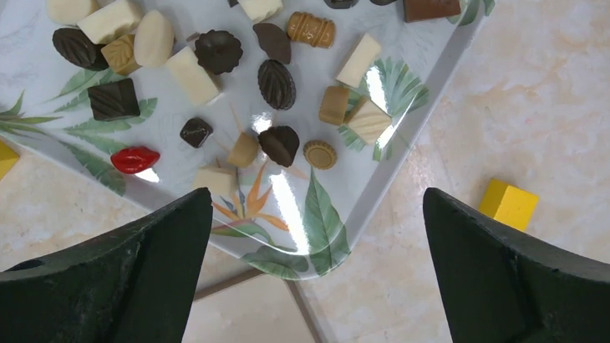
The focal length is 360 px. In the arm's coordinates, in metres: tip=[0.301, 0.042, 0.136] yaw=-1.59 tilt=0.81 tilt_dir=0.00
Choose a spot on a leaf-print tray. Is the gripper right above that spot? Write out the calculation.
Leaf-print tray: pixel (291, 221)
Spot straight below the gripper: (322, 166)
Error right in the image: about -0.024 m
Error up in the image: about -0.043 m
Image right, in the arm's axes = (cos(yaw), sin(yaw)) = (cos(-1.59), sin(-1.59)) = (-0.019, -1.000)
Image up, in the arm's axes = (-sin(yaw), cos(yaw)) = (1.000, -0.019)
Move = error right * image right + error up * image up = -0.024 * (-0.019, -1.000) + (-0.043) * (1.000, -0.019) = (-0.043, 0.025) m
Goal = tip + move = (0.301, 0.042) + (-0.043, 0.025) = (0.258, 0.067) m
Distance to move = sqrt((-0.043)^2 + 0.025^2) = 0.050 m
Lined up (within 0.02 m)? 0.050 >= 0.02, so no
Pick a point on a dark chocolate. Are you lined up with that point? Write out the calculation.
Dark chocolate: pixel (79, 50)
Spot straight below the gripper: (322, 166)
Error right in the image: about -0.164 m
Error up in the image: about 0.079 m
Image right, in the arm's axes = (cos(yaw), sin(yaw)) = (cos(-1.59), sin(-1.59)) = (-0.019, -1.000)
Image up, in the arm's axes = (-sin(yaw), cos(yaw)) = (1.000, -0.019)
Move = error right * image right + error up * image up = -0.164 * (-0.019, -1.000) + 0.079 * (1.000, -0.019) = (0.082, 0.162) m
Goal = tip + move = (0.301, 0.042) + (0.082, 0.162) = (0.383, 0.204) m
Distance to move = sqrt(0.082^2 + 0.162^2) = 0.182 m
Lined up (within 0.02 m)? 0.182 >= 0.02, so no
